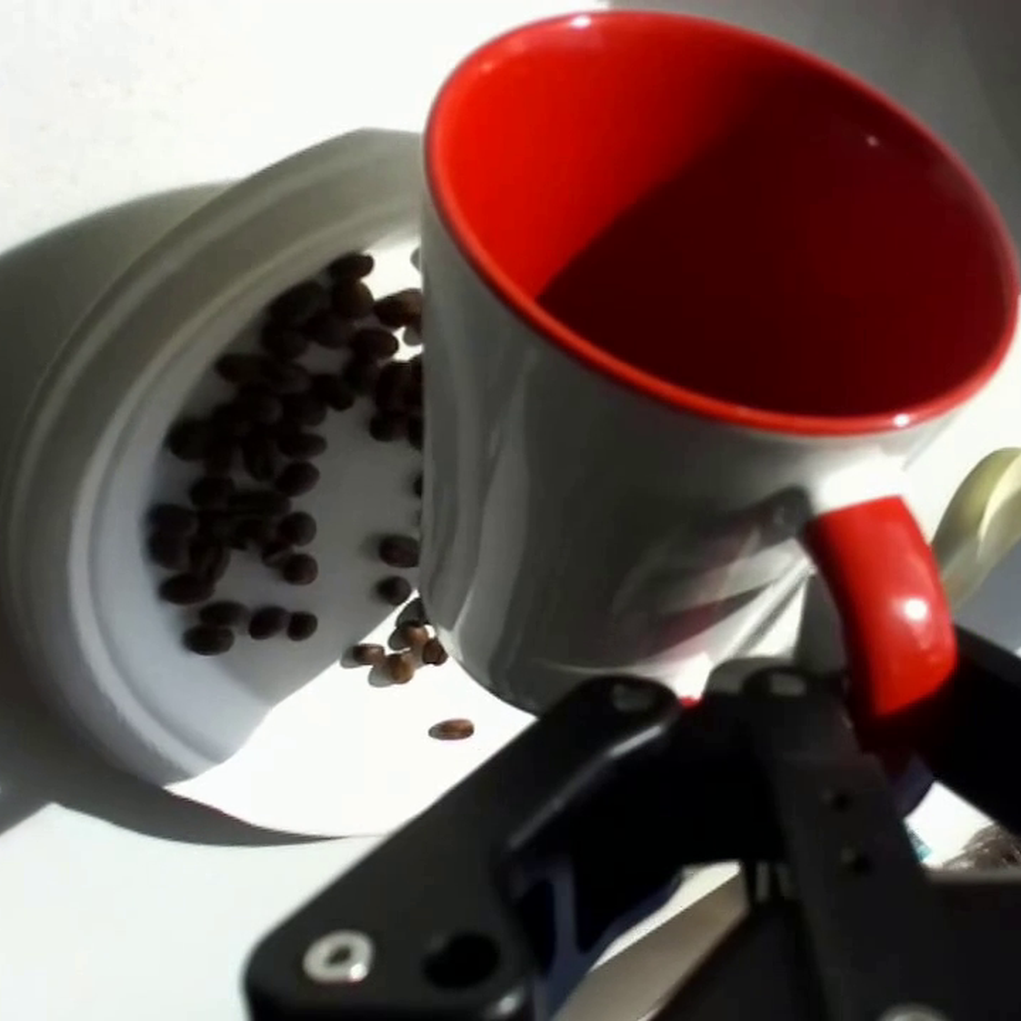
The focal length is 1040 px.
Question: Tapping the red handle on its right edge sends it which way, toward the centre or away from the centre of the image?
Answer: Toward the centre

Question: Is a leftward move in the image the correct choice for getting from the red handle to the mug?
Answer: Yes

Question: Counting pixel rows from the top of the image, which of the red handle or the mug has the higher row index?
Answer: The red handle

